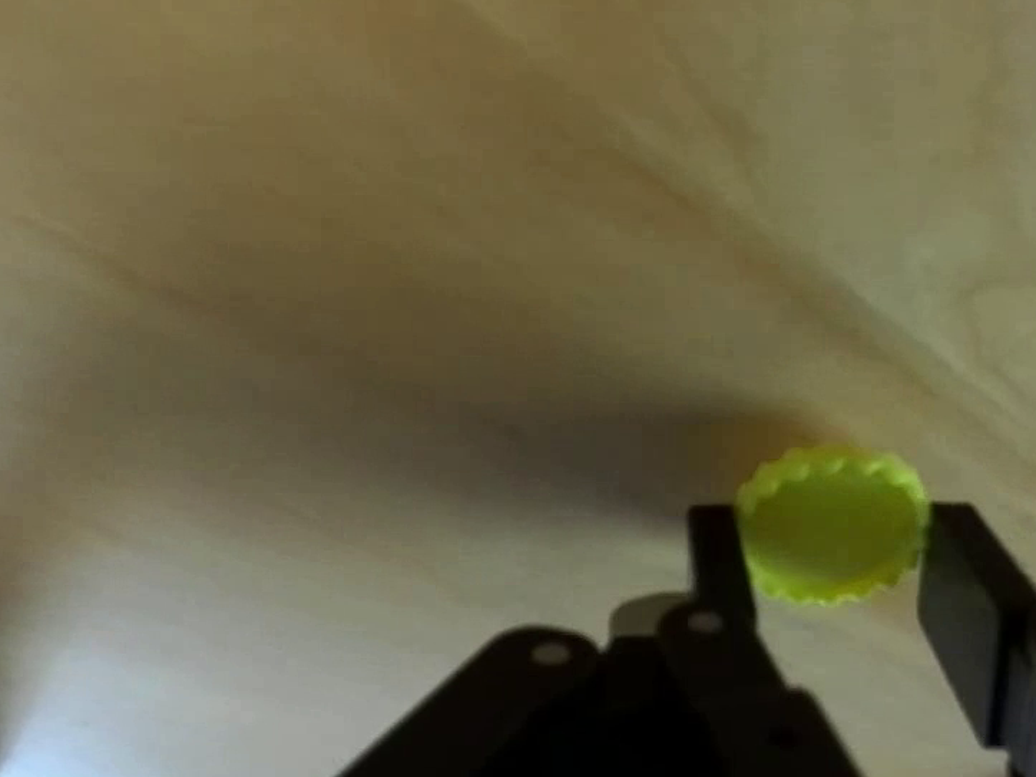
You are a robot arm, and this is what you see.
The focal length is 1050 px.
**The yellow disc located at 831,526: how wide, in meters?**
roughly 0.030 m

